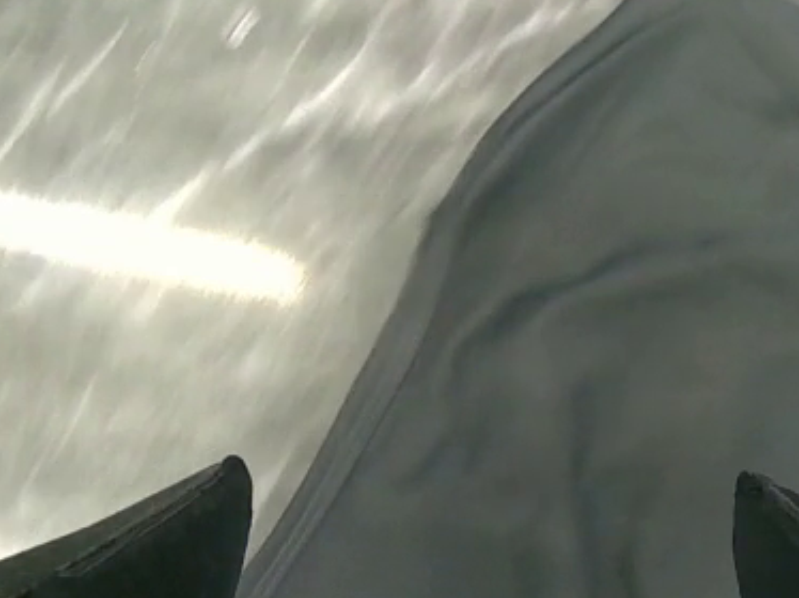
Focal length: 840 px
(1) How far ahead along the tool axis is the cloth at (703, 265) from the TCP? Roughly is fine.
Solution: 14cm
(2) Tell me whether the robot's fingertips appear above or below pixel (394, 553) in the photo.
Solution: above
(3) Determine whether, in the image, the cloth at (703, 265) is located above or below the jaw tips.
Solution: above
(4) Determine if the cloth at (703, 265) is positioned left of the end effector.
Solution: no
